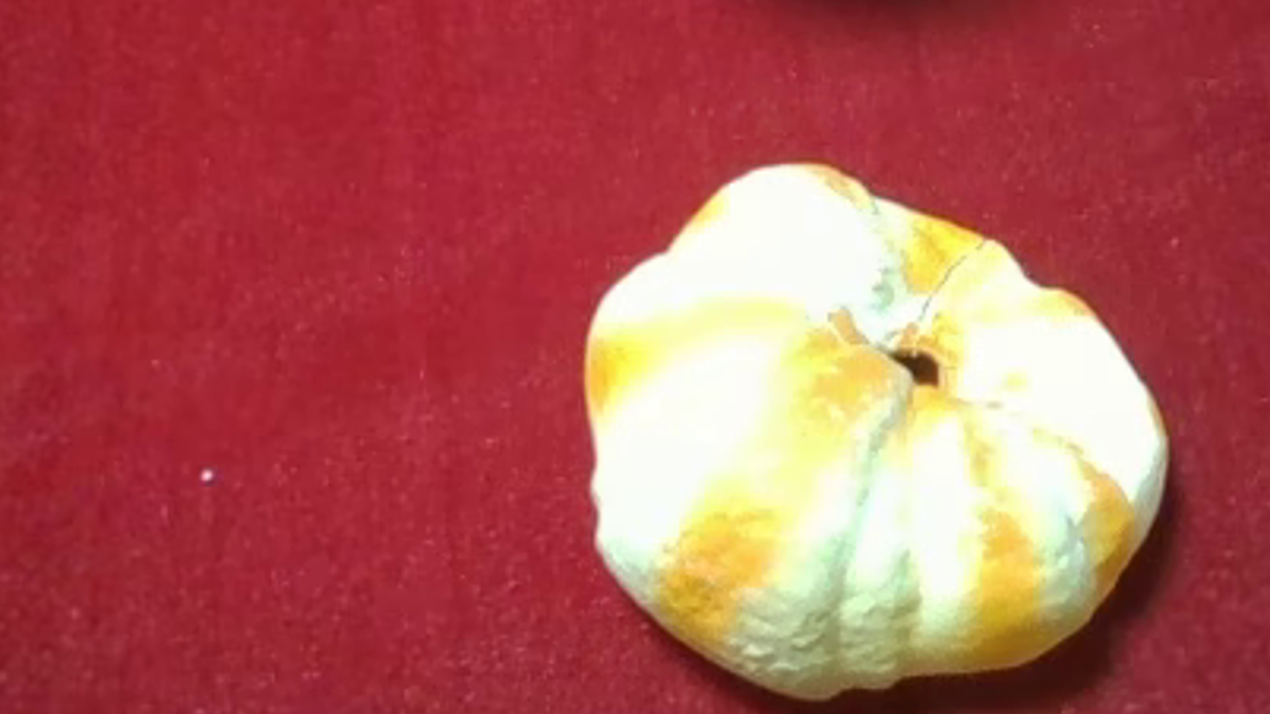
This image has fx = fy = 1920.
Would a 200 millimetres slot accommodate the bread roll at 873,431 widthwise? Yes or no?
Yes.
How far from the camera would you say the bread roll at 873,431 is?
Roughly 34.0 centimetres.
